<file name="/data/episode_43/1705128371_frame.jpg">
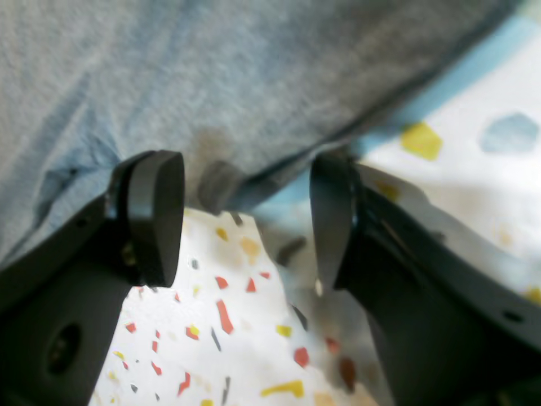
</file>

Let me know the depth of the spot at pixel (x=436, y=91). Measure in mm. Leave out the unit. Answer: 106
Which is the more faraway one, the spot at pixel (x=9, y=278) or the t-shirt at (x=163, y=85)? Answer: t-shirt at (x=163, y=85)
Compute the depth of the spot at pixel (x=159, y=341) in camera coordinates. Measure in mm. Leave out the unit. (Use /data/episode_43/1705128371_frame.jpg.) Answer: 212
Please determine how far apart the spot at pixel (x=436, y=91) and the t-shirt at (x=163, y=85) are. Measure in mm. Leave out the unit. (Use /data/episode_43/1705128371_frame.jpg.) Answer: 115
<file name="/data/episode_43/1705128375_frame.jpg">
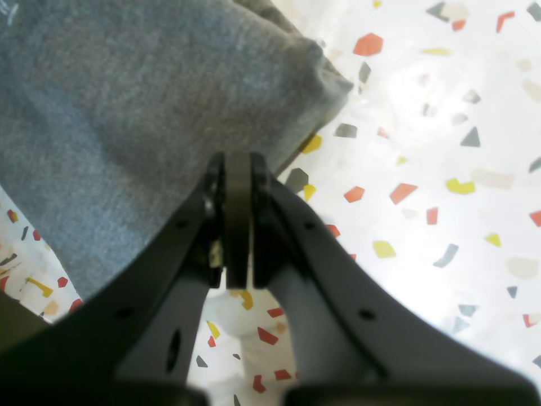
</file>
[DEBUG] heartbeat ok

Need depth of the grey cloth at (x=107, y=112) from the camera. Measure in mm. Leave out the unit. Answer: 187
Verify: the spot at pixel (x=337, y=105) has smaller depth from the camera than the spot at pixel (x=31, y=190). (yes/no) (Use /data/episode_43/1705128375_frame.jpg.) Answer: Yes.
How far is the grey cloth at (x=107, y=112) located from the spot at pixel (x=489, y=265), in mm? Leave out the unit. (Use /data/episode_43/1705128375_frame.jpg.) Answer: 232
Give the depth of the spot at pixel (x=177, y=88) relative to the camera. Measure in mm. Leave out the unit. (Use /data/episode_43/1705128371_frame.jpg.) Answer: 144
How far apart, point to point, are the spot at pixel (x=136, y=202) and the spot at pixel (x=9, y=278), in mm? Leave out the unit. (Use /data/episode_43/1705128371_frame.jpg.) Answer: 31
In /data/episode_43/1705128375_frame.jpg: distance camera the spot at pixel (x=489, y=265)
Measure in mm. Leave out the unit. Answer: 164
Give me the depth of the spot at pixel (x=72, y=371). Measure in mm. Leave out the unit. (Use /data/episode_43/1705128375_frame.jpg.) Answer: 43
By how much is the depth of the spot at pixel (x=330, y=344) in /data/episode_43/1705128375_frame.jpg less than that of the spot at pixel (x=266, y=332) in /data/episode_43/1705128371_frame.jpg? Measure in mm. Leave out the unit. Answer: 99
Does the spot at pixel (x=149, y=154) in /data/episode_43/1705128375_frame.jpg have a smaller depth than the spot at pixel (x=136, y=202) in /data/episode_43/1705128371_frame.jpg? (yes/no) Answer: No.
